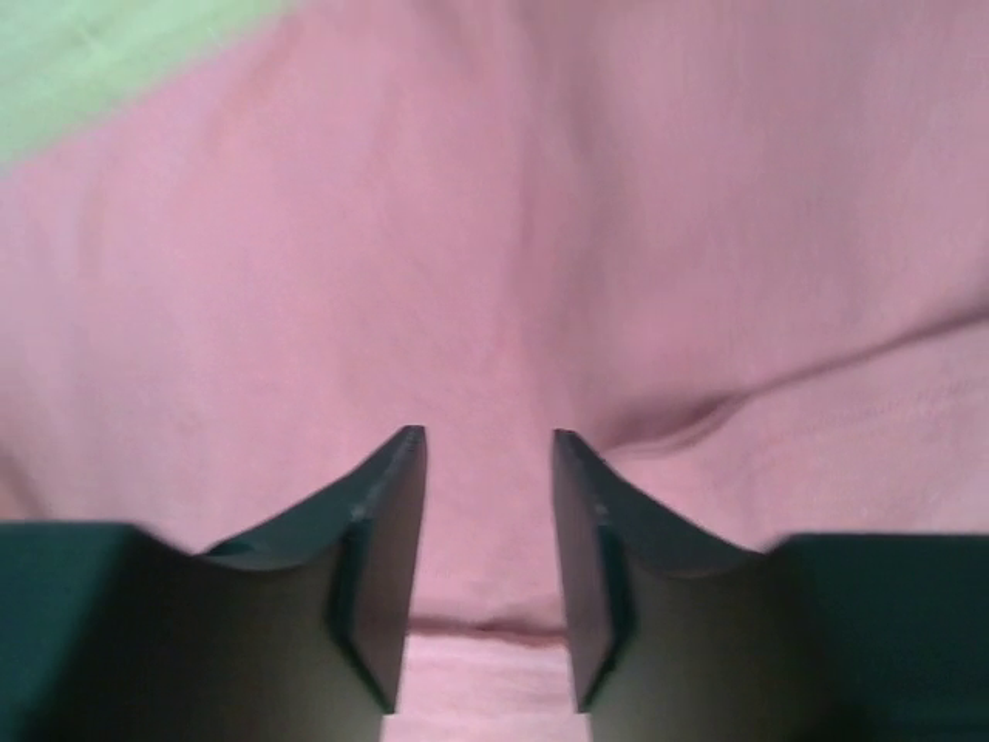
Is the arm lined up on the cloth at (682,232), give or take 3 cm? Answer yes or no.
no
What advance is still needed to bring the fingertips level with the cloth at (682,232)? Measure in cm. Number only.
7.8
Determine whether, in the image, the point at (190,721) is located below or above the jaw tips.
below
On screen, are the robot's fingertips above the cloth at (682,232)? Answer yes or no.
no
